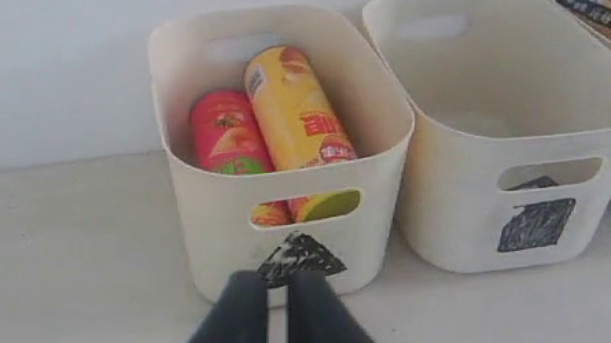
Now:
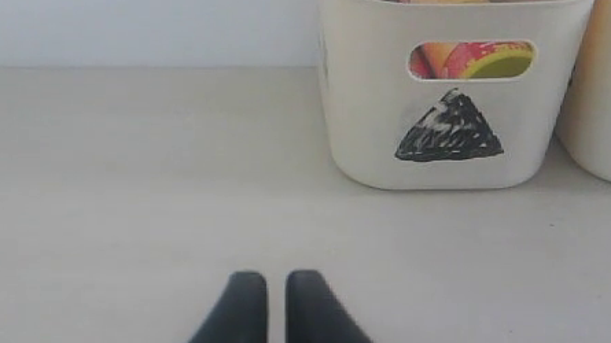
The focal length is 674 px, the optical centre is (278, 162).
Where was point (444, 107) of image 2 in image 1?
[288, 246]
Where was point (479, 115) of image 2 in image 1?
[321, 246]
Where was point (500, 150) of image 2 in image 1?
[343, 268]
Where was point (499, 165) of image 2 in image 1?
[344, 277]
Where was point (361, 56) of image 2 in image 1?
[205, 214]
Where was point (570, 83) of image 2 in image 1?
[401, 185]
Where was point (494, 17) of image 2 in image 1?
[321, 177]
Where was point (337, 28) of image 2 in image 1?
[178, 185]
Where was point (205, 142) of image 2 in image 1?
[65, 271]
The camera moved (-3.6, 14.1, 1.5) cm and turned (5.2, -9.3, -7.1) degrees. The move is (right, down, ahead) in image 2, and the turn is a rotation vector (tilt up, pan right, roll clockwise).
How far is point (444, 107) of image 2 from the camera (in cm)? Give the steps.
In image 1: (288, 246)
Lens distortion: small
Without the rotation = (288, 246) rotated by (-5.2, 9.3, 7.1) degrees = (385, 318)
Parallax in y = 318 - 107 = 211 px
Pixels from centre = 318 - 162 = 156 px
Depth = (focal length · move down - pixels from centre · move ahead) / parallax = (674 · 14.1 - 156 · 1.5) / 211 = (9503.4 - 234) / 211 = 9269.4 / 211 = 43.9 cm
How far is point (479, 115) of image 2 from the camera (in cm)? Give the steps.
In image 1: (321, 246)
Lens distortion: small
Without the rotation = (321, 246) rotated by (-5.2, 9.3, 7.1) degrees = (419, 324)
Parallax in y = 324 - 115 = 209 px
Pixels from centre = 324 - 162 = 162 px
Depth = (focal length · move down - pixels from centre · move ahead) / parallax = (674 · 14.1 - 162 · 1.5) / 209 = (9503.4 - 243) / 209 = 9260.4 / 209 = 44.3 cm
